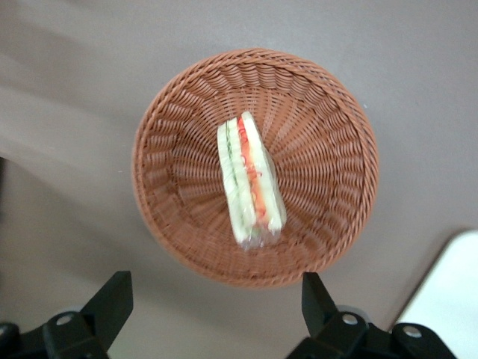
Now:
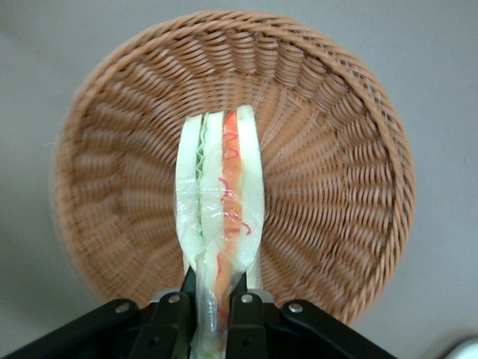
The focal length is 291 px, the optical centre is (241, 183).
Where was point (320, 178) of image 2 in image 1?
[310, 145]
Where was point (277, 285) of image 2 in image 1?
[302, 229]
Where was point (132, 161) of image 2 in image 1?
[178, 169]
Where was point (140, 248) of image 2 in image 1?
[199, 227]
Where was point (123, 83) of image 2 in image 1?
[160, 120]
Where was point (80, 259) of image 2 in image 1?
[164, 242]
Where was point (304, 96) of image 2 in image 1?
[283, 91]
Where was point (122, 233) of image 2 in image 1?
[185, 220]
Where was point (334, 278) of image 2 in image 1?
[339, 213]
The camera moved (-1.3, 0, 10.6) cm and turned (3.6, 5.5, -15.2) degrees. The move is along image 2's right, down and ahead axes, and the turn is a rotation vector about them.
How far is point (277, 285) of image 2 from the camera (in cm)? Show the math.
In image 1: (302, 229)
Lens distortion: small
Without the rotation = (302, 229) rotated by (-3.6, -5.5, 15.2) degrees = (258, 258)
Disparity in y = 258 − 285 = -27 px
Pixels from centre = 258 − 183 = 75 px
Depth = (focal length × move down − pixels from centre × move ahead) ÷ disparity = (291 × 0 − 75 × 10.6) ÷ (-27) = (0 − 795) ÷ (-27) = -795 ÷ (-27) = 29.4 cm
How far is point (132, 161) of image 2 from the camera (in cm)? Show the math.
In image 1: (178, 169)
Lens distortion: small
Without the rotation = (178, 169) rotated by (-3.6, -5.5, 15.2) degrees = (152, 167)
Disparity in x = 152 − 132 = 20 px
Pixels from centre = 152 − 241 = -89 px
Depth = (focal length × move right − pixels from centre × move ahead) ÷ disparity = (291 × (-1.3) − (-89) × 10.6) ÷ 20 = (-378.3 − (-943.4)) ÷ 20 = 565.1 ÷ 20 = 28.3 cm
